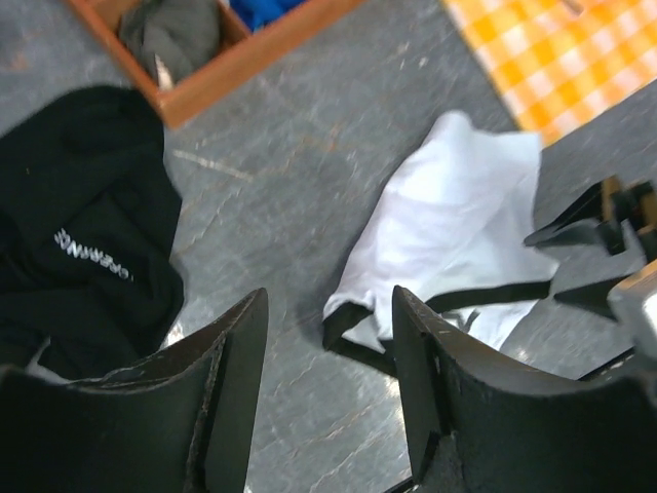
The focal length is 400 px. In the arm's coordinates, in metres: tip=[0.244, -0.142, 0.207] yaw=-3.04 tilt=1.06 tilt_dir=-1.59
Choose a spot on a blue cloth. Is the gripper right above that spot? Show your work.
Blue cloth: pixel (259, 17)
Spot straight below the gripper: (282, 309)
Gap right in the picture: about -0.029 m
Gap up in the picture: about 0.221 m
Picture right, in the arm's axes = (cos(yaw), sin(yaw)) = (cos(-3.04), sin(-3.04)) = (-0.995, -0.101)
Picture up, in the arm's axes = (-sin(yaw), cos(yaw)) = (0.101, -0.995)
Move = gap right * picture right + gap up * picture up = -0.029 * (-0.995, -0.101) + 0.221 * (0.101, -0.995) = (0.051, -0.217) m
Target = tip + move = (0.244, -0.142) + (0.051, -0.217) = (0.295, -0.359) m
Distance to move = sqrt(0.051^2 + (-0.217)^2) = 0.223 m
Lined up (within 0.02 m)? 0.223 >= 0.02, so no
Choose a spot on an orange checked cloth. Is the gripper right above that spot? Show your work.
Orange checked cloth: pixel (562, 61)
Spot straight below the gripper: (282, 309)
Gap right in the picture: about 0.294 m
Gap up in the picture: about 0.266 m
Picture right, in the arm's axes = (cos(yaw), sin(yaw)) = (cos(-3.04), sin(-3.04)) = (-0.995, -0.101)
Picture up, in the arm's axes = (-sin(yaw), cos(yaw)) = (0.101, -0.995)
Move = gap right * picture right + gap up * picture up = 0.294 * (-0.995, -0.101) + 0.266 * (0.101, -0.995) = (-0.266, -0.294) m
Target = tip + move = (0.244, -0.142) + (-0.266, -0.294) = (-0.022, -0.436) m
Distance to move = sqrt((-0.266)^2 + (-0.294)^2) = 0.396 m
Lined up (within 0.02 m)? 0.396 >= 0.02, so no
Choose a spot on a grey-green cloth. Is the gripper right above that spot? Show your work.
Grey-green cloth: pixel (171, 30)
Spot straight below the gripper: (282, 309)
Gap right in the picture: about -0.094 m
Gap up in the picture: about 0.207 m
Picture right, in the arm's axes = (cos(yaw), sin(yaw)) = (cos(-3.04), sin(-3.04)) = (-0.995, -0.101)
Picture up, in the arm's axes = (-sin(yaw), cos(yaw)) = (0.101, -0.995)
Move = gap right * picture right + gap up * picture up = -0.094 * (-0.995, -0.101) + 0.207 * (0.101, -0.995) = (0.114, -0.196) m
Target = tip + move = (0.244, -0.142) + (0.114, -0.196) = (0.358, -0.338) m
Distance to move = sqrt(0.114^2 + (-0.196)^2) = 0.227 m
Lined up (within 0.02 m)? 0.227 >= 0.02, so no
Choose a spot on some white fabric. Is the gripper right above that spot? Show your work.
White fabric: pixel (450, 223)
Spot straight below the gripper: (282, 309)
Gap right in the picture: about 0.145 m
Gap up in the picture: about 0.076 m
Picture right, in the arm's axes = (cos(yaw), sin(yaw)) = (cos(-3.04), sin(-3.04)) = (-0.995, -0.101)
Picture up, in the arm's axes = (-sin(yaw), cos(yaw)) = (0.101, -0.995)
Move = gap right * picture right + gap up * picture up = 0.145 * (-0.995, -0.101) + 0.076 * (0.101, -0.995) = (-0.137, -0.090) m
Target = tip + move = (0.244, -0.142) + (-0.137, -0.090) = (0.107, -0.232) m
Distance to move = sqrt((-0.137)^2 + (-0.090)^2) = 0.164 m
Lined up (within 0.02 m)? 0.164 >= 0.02, so no
